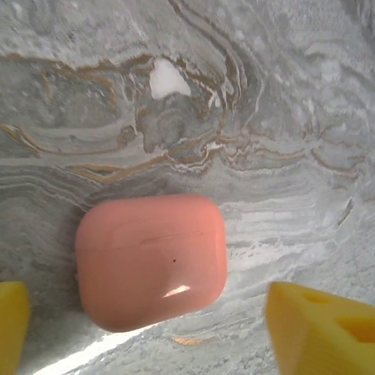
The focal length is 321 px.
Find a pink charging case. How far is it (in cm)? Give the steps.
Position in the image: (151, 262)
Endpoints: (146, 196), (156, 322)
Span in the image = √((156 − 146)² + (322 − 196)²) = 126 px
True span ≈ 4.3 cm
Distance from the camera = focal length × true span ÷ span in the image = 321 × 4.3 ÷ 126 = 11.0 cm
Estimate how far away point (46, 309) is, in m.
0.108
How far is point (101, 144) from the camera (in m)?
0.123
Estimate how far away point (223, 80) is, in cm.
15.8
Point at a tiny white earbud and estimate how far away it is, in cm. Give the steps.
Position in the image: (167, 80)
Endpoints: (166, 59), (170, 93)
Span in the image = √((170 − 166)² + (93 − 59)²) = 34 px
True span ≈ 1.5 cm
Distance from the camera = focal length × true span ÷ span in the image = 321 × 1.5 ÷ 34 = 14.2 cm
